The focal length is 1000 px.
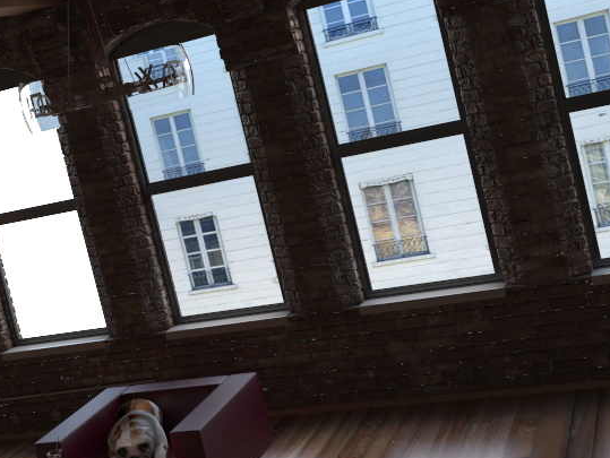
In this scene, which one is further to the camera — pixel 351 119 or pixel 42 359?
pixel 42 359

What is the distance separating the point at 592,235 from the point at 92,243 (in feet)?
11.3

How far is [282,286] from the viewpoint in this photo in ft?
23.1

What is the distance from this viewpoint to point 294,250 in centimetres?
676

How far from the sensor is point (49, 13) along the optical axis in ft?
22.0

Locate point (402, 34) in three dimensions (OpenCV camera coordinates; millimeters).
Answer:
(620, -1243, 6394)

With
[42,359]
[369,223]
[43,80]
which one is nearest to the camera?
[43,80]

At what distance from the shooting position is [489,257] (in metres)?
6.54

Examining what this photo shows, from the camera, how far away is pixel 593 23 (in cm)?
603

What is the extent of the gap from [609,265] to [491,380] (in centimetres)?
103

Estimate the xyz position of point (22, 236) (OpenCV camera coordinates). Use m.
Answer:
(-2.19, 0.07, 7.65)

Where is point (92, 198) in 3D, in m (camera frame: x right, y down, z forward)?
(-1.54, -0.22, 7.17)

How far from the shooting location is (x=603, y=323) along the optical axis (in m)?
6.24

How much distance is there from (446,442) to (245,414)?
118cm

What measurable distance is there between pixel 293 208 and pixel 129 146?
1345 millimetres

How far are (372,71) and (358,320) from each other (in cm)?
164

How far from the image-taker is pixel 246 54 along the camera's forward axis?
654 centimetres

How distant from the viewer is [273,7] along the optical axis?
6366 millimetres

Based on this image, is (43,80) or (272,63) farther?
(272,63)

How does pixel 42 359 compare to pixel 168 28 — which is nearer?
pixel 168 28

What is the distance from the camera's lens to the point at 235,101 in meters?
6.85

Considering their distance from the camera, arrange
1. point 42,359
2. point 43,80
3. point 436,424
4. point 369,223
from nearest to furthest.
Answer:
point 43,80
point 436,424
point 369,223
point 42,359

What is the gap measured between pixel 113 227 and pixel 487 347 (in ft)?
8.88
